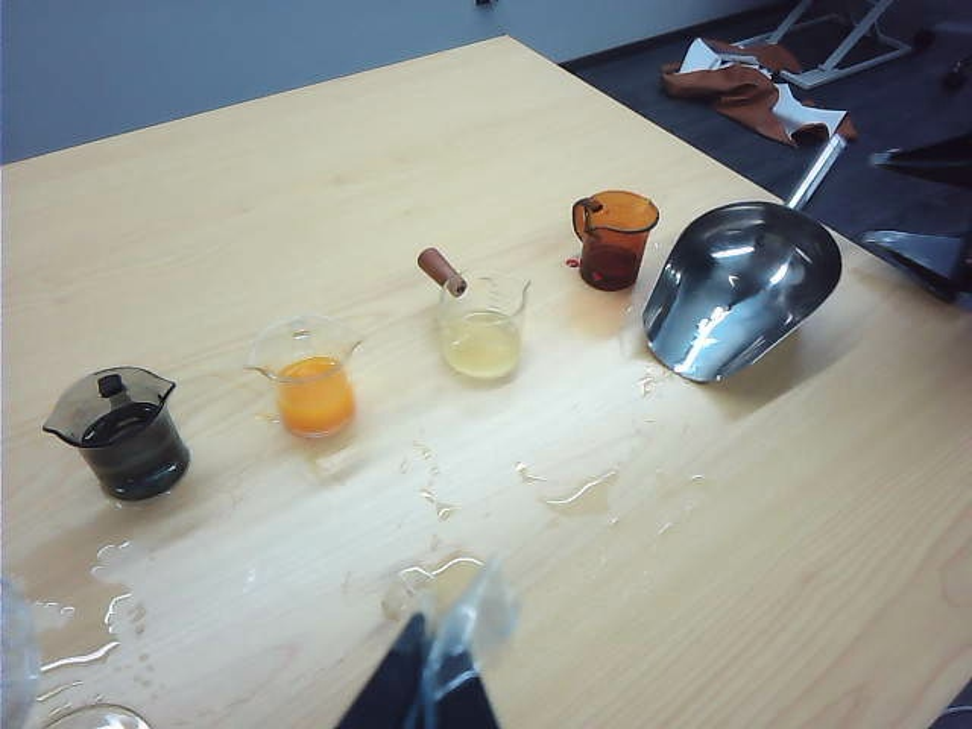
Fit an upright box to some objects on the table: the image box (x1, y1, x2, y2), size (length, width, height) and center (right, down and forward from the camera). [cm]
1. black glass pitcher: [43, 366, 190, 500]; [6.2, 5.7, 5.8]; [-21.2, 4.4, 41.5] cm
2. glass cup with orange liquid: [248, 314, 360, 437]; [6.3, 6.1, 5.3]; [-11.2, 0.9, 45.5] cm
3. clear glass container: [437, 272, 530, 380]; [6.7, 6.2, 4.4]; [-0.4, -2.8, 50.2] cm

